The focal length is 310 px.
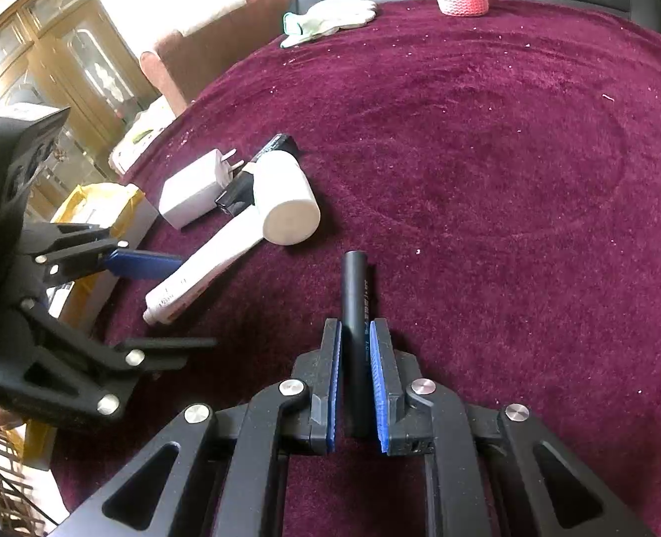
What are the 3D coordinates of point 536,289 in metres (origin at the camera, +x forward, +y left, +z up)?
(0.111, -0.088, -0.010)

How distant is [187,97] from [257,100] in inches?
43.70

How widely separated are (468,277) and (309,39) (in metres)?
0.485

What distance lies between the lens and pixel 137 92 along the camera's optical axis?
2.340 m

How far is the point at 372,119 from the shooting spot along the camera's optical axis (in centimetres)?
21.5

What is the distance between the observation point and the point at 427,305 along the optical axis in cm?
12.7

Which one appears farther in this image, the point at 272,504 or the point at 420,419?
the point at 420,419

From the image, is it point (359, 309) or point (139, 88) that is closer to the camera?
point (359, 309)

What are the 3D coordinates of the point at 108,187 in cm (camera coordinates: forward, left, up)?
(26.0, 24.3, 8.4)

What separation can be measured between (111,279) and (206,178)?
12.9 cm

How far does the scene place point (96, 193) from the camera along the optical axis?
0.278m

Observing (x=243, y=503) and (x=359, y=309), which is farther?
(x=359, y=309)

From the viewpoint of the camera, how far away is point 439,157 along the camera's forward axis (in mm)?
170

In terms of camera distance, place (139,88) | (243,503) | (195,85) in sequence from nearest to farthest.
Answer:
1. (243,503)
2. (195,85)
3. (139,88)

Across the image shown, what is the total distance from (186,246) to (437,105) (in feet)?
0.714

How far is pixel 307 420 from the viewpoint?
7.2cm

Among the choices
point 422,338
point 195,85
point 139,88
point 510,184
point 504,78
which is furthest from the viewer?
point 139,88

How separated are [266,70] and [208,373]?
422 mm

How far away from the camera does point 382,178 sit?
0.177m

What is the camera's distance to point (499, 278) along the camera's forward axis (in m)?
0.120

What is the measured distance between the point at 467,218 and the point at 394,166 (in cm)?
6.1

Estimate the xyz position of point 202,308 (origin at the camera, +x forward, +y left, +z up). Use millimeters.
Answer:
(176, 78, -24)

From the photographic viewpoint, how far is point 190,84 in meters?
1.091
